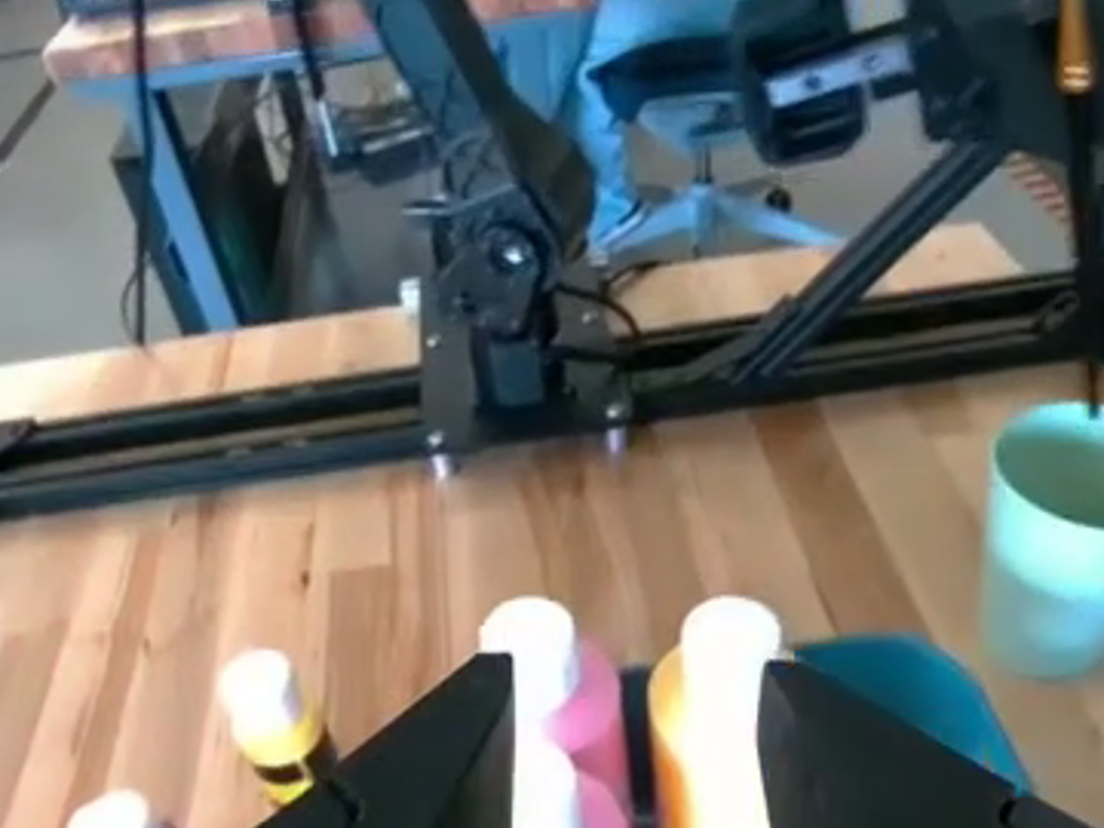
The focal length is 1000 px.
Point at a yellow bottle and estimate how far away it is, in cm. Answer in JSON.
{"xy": [280, 734], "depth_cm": 37.8}
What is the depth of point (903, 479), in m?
0.56
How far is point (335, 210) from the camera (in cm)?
260.1
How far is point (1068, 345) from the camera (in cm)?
60.8
